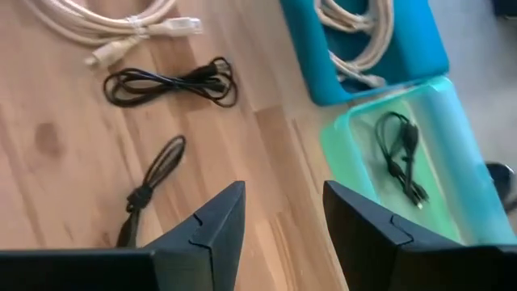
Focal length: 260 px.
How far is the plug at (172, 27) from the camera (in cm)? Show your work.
Real size ≈ 5.8 cm
Endpoints: (147, 30), (201, 24)
Apparent size = √((201 - 147)² + (30 - 24)²) = 54 px
Depth = focal length × real size / apparent size = 260 × 5.8 / 54 = 27.9 cm
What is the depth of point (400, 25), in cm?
38.5
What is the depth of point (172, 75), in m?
0.283
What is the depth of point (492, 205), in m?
0.341
